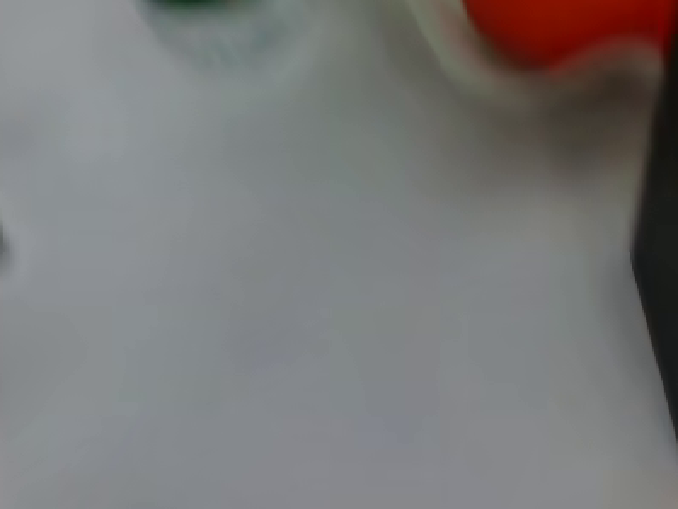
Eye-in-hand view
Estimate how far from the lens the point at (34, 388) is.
About 32.0 centimeters.
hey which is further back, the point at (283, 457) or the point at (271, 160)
The point at (271, 160).
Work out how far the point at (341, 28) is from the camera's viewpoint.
About 36.8 centimeters.
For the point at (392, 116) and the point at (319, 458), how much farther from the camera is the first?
About 5.3 centimeters.
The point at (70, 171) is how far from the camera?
About 35.9 centimeters.
